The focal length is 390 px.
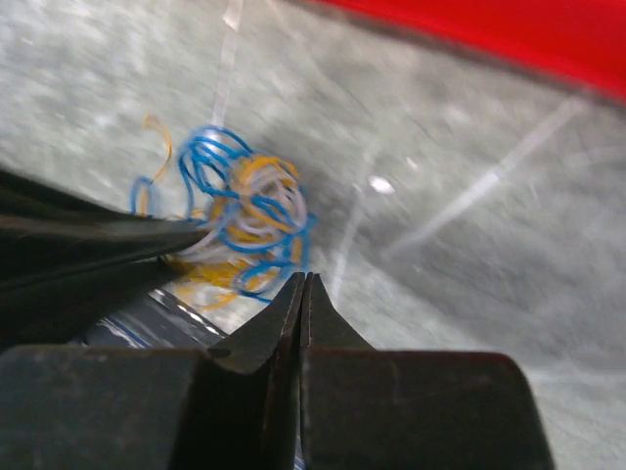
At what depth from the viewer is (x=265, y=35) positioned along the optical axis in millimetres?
155

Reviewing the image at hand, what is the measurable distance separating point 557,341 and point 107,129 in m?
0.251

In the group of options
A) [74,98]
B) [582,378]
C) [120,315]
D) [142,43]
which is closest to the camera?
[582,378]

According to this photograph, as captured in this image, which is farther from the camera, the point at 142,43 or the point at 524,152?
the point at 142,43

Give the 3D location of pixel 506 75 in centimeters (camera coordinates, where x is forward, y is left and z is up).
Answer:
(12.1, -5.9, 5.0)

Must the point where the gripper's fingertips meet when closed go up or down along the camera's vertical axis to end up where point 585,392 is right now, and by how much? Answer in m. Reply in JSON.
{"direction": "down", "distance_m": 0.043}

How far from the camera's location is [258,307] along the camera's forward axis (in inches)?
8.61

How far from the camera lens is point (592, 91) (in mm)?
112

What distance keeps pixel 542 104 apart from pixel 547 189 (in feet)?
0.091

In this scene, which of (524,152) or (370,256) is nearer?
(524,152)

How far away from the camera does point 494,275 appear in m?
0.146

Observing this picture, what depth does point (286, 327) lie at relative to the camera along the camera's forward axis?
90 mm

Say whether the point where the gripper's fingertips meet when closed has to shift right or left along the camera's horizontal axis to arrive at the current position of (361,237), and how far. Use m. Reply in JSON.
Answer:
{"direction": "right", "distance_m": 0.023}

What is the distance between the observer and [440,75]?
130 mm

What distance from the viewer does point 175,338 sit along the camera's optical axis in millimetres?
271

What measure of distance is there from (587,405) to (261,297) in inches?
5.97

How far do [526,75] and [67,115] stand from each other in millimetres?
252

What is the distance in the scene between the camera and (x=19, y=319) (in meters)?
0.102

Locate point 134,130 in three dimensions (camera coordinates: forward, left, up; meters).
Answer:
(0.213, 0.104, 0.057)

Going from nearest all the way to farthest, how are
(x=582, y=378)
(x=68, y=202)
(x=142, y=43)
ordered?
(x=68, y=202) < (x=582, y=378) < (x=142, y=43)

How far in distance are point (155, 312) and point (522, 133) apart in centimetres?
25.1

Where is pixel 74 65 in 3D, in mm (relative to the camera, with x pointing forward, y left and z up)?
(217, 140, 95)

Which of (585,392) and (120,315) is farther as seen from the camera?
(120,315)

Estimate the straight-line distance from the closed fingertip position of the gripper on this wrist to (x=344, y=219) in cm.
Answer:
3.5

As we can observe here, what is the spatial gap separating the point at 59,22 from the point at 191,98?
3.89 inches

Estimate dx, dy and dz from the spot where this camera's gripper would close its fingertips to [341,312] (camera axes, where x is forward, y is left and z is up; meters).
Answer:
(0.040, -0.016, -0.021)

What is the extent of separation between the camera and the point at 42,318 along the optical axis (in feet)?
0.345
